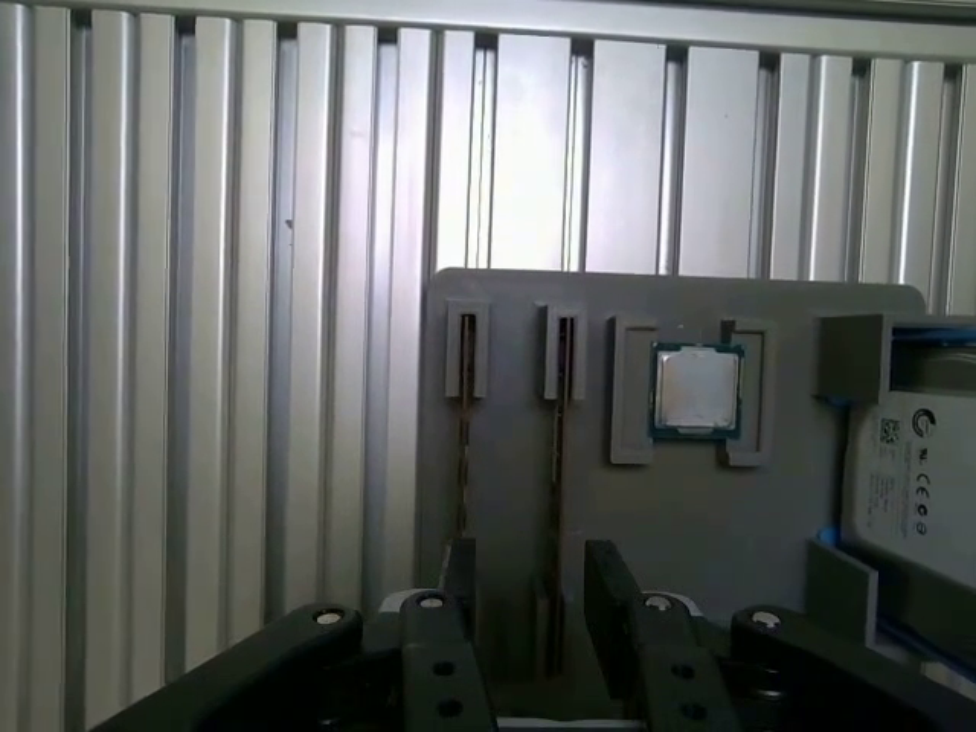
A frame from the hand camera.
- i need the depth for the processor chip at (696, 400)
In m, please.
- 0.232 m
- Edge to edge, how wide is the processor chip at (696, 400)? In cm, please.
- 3.5 cm
